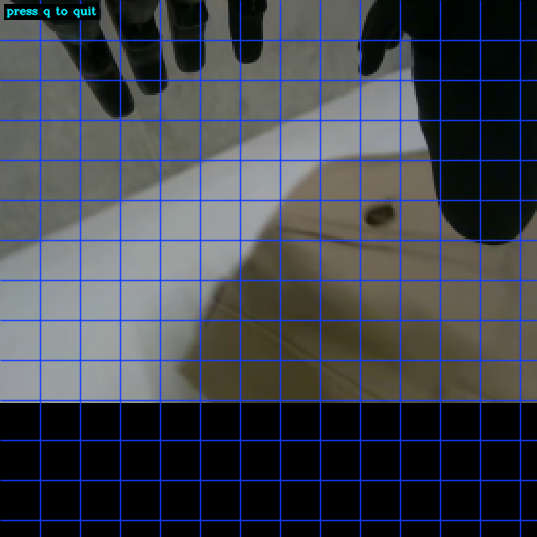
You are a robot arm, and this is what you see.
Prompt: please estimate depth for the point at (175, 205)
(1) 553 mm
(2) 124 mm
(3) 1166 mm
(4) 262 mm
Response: 1

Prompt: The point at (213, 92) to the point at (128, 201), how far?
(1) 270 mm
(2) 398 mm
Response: 1

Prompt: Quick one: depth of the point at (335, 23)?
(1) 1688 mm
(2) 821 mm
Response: 2

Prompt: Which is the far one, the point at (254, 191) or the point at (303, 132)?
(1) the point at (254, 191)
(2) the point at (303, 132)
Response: 2

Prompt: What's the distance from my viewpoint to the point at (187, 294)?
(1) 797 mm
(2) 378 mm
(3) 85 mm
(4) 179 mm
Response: 2

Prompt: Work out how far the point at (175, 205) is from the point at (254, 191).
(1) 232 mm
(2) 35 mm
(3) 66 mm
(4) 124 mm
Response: 4

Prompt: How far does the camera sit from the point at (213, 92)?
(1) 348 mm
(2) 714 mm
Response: 2

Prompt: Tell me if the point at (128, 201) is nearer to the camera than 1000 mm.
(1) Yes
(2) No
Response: 1

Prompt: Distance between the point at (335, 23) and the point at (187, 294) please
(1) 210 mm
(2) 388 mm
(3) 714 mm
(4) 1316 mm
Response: 3

